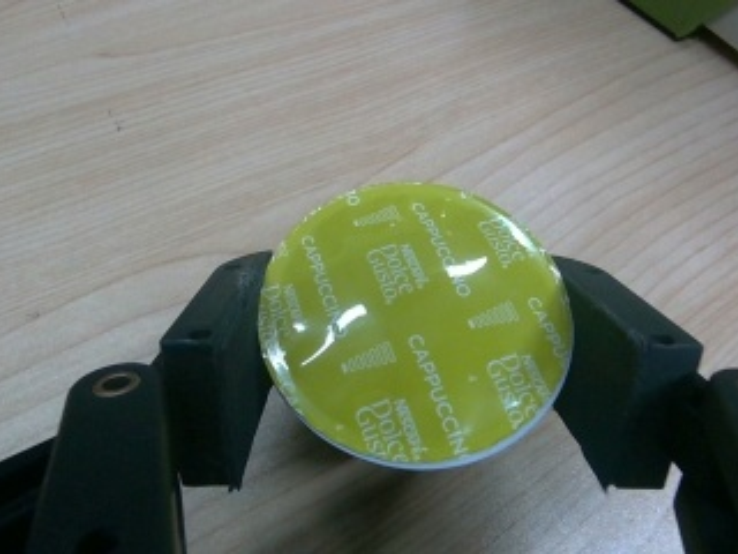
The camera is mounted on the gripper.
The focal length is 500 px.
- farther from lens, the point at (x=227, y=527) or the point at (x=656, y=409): point at (x=227, y=527)
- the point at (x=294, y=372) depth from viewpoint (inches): 3
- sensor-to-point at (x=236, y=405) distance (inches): 3
